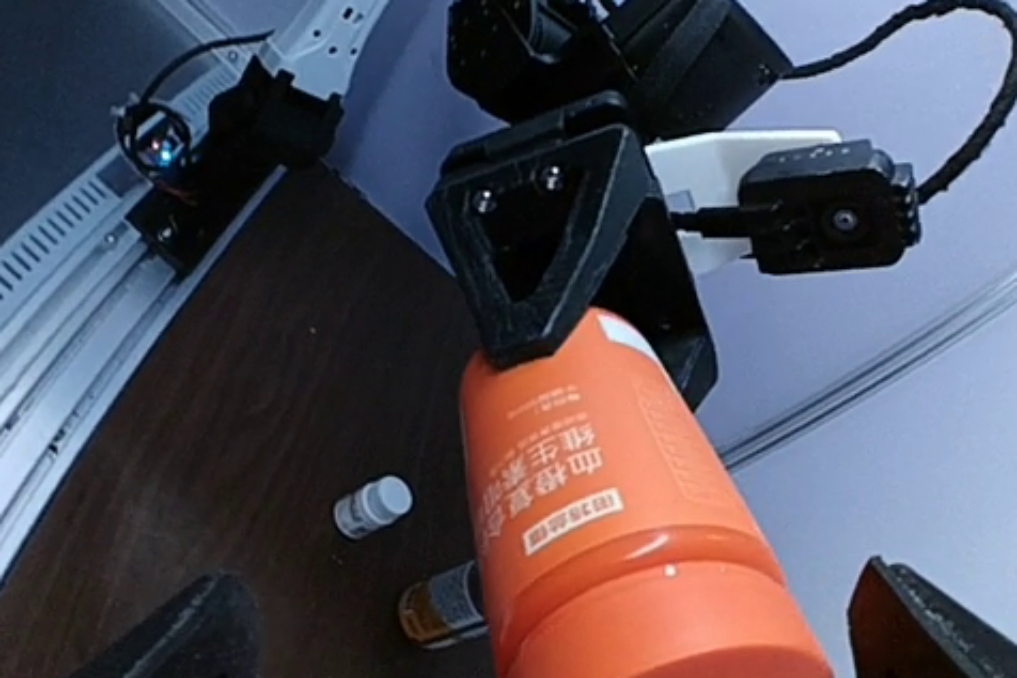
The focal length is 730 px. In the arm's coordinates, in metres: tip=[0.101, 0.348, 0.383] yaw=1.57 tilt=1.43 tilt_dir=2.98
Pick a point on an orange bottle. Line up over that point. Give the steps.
Orange bottle: pixel (650, 629)
Going straight down, the gripper lands at: (556, 623)
Gap right in the image ≈ 0.005 m
Gap up in the image ≈ -0.004 m
Image right, in the arm's axes = (cos(yaw), sin(yaw)) = (cos(1.57), sin(1.57)) = (0.001, 1.000)
Image up, in the arm's axes = (-sin(yaw), cos(yaw)) = (-1.000, 0.001)
Move = gap right · image right + gap up · image up = 0.005 · (0.001, 1.000) + (-0.004) · (-1.000, 0.001) = (0.004, 0.005) m
Target = tip + move = (0.101, 0.348) + (0.004, 0.005) = (0.105, 0.353) m
Length of the move = √(0.004² + 0.005²) = 0.006 m
Already lined up (within 0.02 m)? 0.006 < 0.02, so yes
